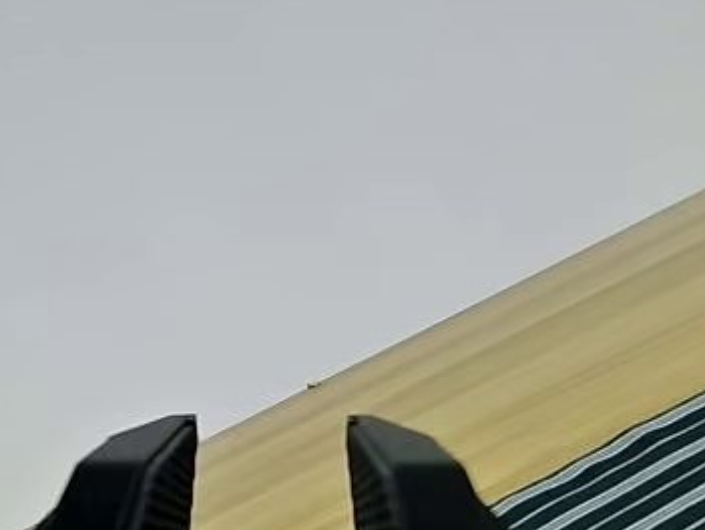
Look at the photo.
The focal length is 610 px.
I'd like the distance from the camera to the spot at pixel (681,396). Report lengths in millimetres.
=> Approximately 417 millimetres.
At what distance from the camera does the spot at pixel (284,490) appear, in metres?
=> Approximately 0.481 metres.
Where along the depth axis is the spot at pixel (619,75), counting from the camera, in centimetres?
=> 76.0 centimetres from the camera.
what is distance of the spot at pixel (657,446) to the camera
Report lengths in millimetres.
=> 371 millimetres from the camera.
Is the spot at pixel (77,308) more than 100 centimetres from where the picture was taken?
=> nope
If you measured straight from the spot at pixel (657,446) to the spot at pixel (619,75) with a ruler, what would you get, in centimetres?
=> Around 50.4 centimetres.
